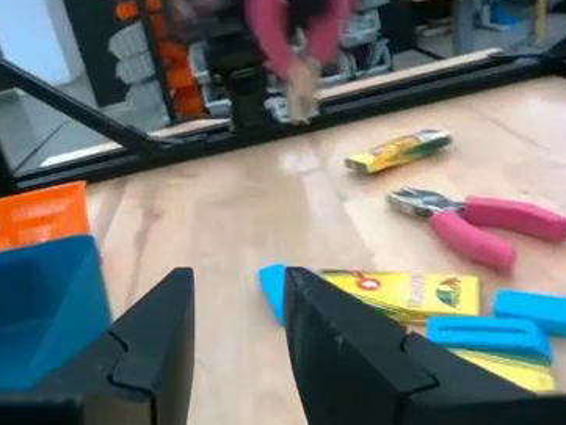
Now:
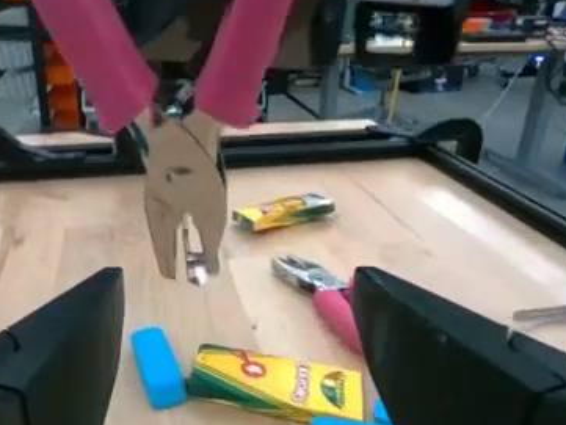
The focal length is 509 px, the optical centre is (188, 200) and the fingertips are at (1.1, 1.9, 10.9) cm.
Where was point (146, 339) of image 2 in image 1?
[270, 274]
